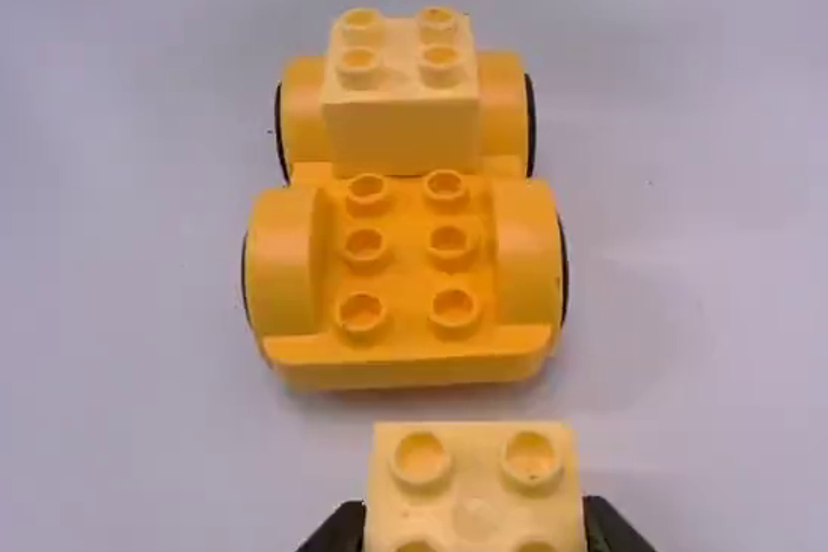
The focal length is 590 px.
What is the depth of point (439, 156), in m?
0.13
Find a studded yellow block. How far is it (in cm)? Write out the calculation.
Location: (421, 279)
Opposite edges: (245, 276), (561, 276)
Apparent size = 561 - 245 = 316 px
Real size ~ 5.5 cm
Distance = focal length * real size / apparent size = 590 * 5.5 / 316 = 10.3 cm
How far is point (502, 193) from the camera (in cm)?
11.2
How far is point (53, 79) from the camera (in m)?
0.19
